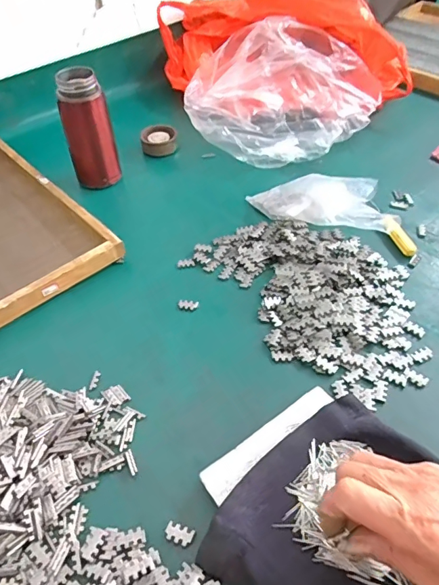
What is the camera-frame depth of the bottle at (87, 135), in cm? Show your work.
Edges: (73, 66), (101, 189)
True span across the view ≈ 17.7 cm
Span in the image = √((101 - 73)² + (189 - 66)²) = 126 px
Focal length ≈ 450 px
Depth = focal length × true span / span in the image = 450 × 17.7 / 126 = 63.2 cm
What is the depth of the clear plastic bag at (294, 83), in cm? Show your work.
Edges: (217, 146), (344, 43)
True span across the view ≈ 26.5 cm
Span in the image = √((344 - 217)² + (146 - 43)²) = 164 px
Depth = focal length × true span / span in the image = 450 × 26.5 / 164 = 72.7 cm
